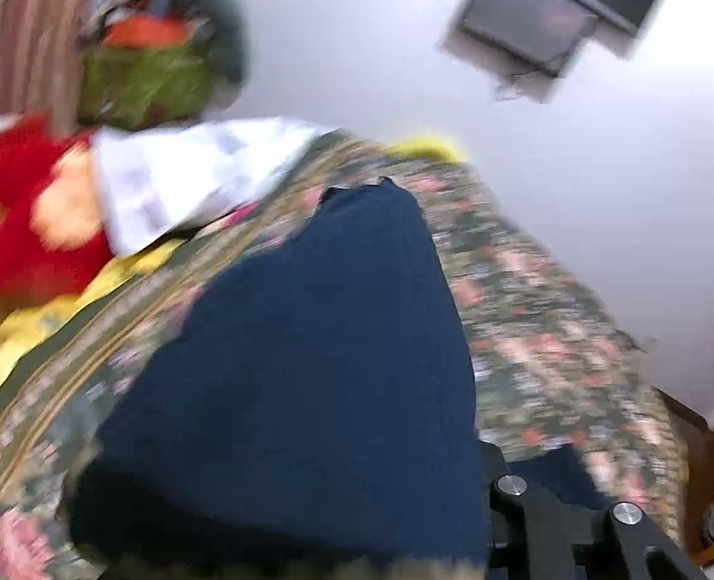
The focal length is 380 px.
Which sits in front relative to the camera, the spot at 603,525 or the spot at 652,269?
The spot at 603,525

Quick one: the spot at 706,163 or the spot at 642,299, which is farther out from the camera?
The spot at 642,299

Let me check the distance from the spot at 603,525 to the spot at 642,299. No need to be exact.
About 69 inches

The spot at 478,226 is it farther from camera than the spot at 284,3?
No

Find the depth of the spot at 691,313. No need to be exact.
About 50 inches

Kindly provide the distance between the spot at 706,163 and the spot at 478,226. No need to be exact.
About 48 inches

